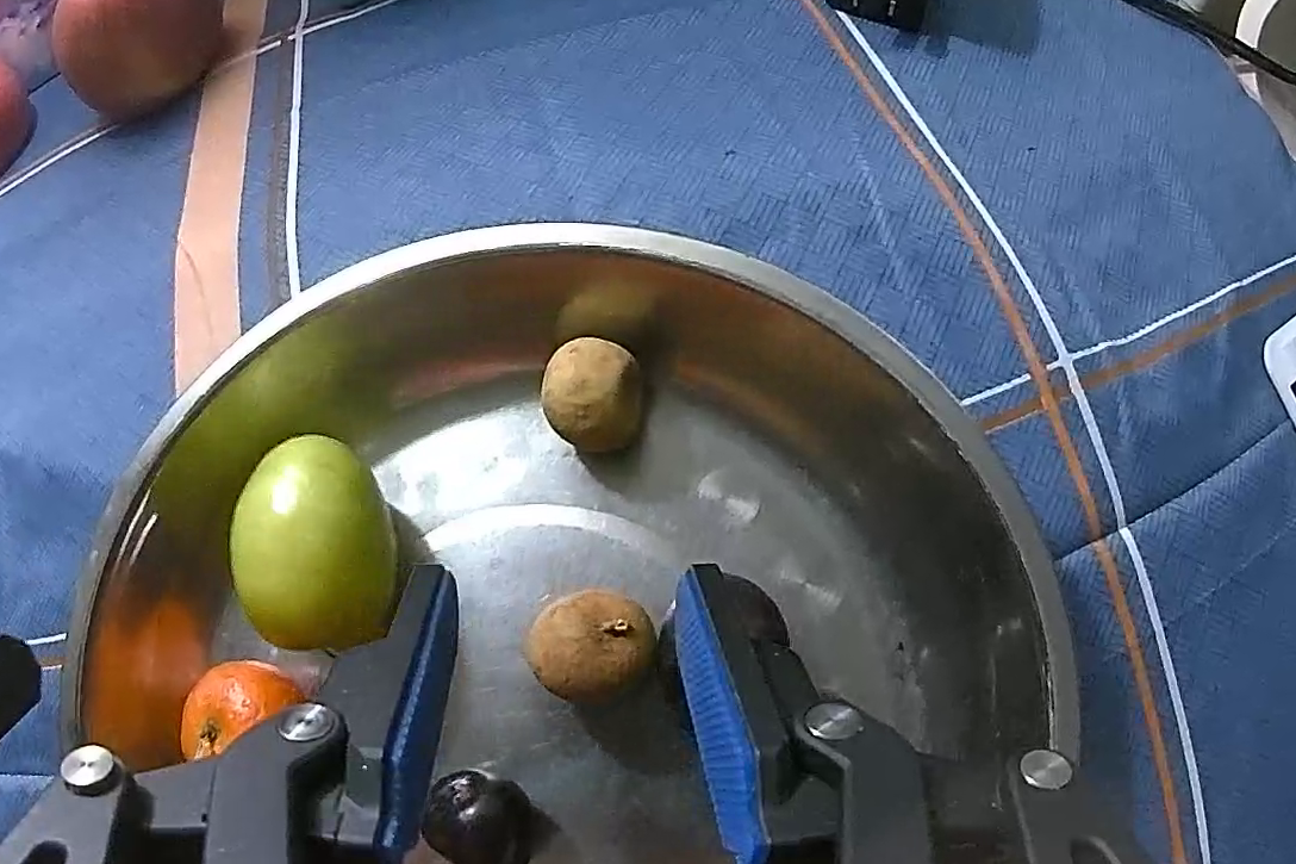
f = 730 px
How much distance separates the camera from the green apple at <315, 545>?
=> 0.151 m
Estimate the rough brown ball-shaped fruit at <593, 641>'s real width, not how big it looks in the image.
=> 0.026 m
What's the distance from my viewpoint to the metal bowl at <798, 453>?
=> 0.164 m
